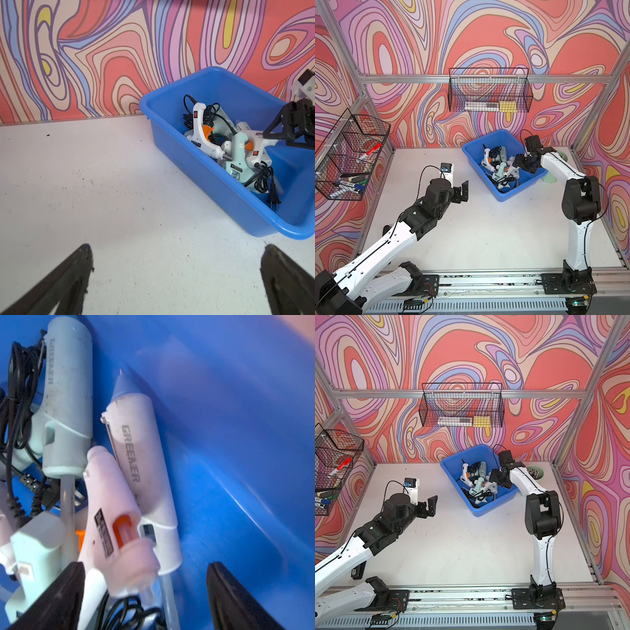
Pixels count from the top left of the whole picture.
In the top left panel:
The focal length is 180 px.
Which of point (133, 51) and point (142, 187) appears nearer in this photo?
point (142, 187)

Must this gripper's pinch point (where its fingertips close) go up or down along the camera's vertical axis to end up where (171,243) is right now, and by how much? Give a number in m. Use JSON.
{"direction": "down", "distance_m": 0.103}

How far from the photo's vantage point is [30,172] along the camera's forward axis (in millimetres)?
434

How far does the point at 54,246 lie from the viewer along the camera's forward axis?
33.8 centimetres

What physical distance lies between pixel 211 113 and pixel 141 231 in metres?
0.348

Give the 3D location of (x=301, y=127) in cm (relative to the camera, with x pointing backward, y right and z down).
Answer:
(-29.2, 26.2, -5.2)

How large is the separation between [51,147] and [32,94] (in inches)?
5.93

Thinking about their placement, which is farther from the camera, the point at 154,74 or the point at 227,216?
the point at 154,74

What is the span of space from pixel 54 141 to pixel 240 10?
585 mm

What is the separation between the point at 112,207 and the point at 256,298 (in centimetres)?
30.3

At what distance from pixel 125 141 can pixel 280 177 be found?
0.425m

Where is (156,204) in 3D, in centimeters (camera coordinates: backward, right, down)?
(-38.4, -0.1, 9.4)

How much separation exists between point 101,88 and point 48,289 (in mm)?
522

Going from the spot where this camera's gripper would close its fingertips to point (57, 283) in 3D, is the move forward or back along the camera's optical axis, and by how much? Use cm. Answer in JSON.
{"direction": "back", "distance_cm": 2.0}

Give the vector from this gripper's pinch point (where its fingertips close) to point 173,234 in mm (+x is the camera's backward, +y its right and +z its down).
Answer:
(-250, 22, 93)

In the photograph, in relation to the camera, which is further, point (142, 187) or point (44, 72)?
point (44, 72)

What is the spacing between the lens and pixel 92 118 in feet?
1.850

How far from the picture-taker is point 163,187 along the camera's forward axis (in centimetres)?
40.8

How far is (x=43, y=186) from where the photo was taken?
1.355 ft

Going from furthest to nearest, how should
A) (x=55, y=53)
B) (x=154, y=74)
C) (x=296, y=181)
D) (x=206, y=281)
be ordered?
1. (x=154, y=74)
2. (x=55, y=53)
3. (x=296, y=181)
4. (x=206, y=281)

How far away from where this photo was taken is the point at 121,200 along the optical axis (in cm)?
39.0

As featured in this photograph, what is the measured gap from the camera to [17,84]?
48.2 centimetres

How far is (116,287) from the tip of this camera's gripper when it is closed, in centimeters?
26.3

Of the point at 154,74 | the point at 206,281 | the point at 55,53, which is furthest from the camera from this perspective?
the point at 154,74

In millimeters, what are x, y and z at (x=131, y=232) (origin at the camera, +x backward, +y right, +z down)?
(-350, -48, 135)

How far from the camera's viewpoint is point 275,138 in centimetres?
34.7

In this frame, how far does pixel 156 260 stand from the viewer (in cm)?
32.0
